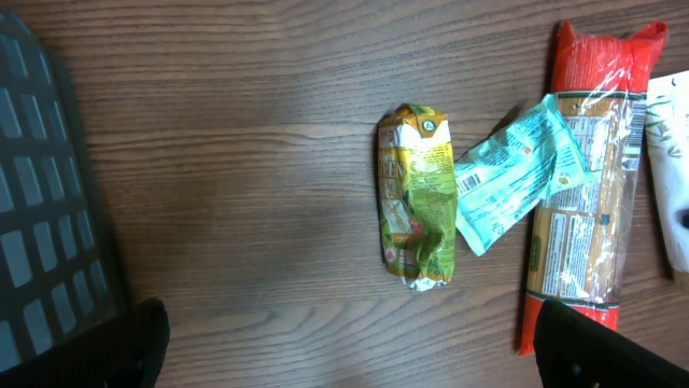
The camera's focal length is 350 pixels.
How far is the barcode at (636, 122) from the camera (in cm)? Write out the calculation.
Physical size ≈ 4.2 cm
Edge pixels: (632, 152), (639, 101)
Size in pixels = √((639 − 632)² + (152 − 101)²) = 51 px
Distance = focal length × physical size / size in pixels = 350 × 4.2 / 51 = 28.8 cm
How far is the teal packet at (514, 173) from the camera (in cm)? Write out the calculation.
Physical size ≈ 6.9 cm
Edge pixels: (489, 138), (536, 205)
Size in pixels = √((536 − 489)² + (205 − 138)²) = 82 px
Distance = focal length × physical size / size in pixels = 350 × 6.9 / 82 = 29.5 cm
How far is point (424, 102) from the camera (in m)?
0.305
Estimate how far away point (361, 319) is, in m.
0.325
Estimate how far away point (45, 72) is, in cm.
22.4
